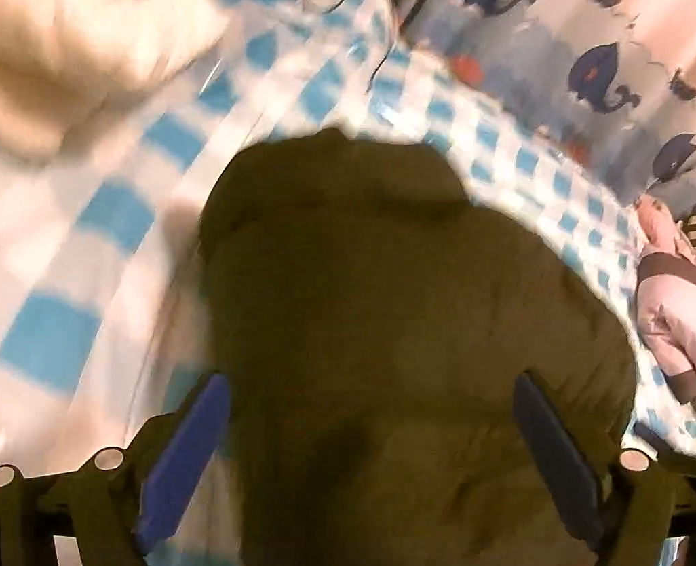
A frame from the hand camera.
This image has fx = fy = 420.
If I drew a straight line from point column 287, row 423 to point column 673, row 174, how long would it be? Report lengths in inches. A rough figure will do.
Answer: 61 in
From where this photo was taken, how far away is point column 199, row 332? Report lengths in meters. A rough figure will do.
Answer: 0.27 m
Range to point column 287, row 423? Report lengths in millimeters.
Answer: 173 mm
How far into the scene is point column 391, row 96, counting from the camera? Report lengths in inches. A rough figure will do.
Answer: 27 in
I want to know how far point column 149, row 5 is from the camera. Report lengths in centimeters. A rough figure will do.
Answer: 26 cm
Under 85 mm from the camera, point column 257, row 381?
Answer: nope
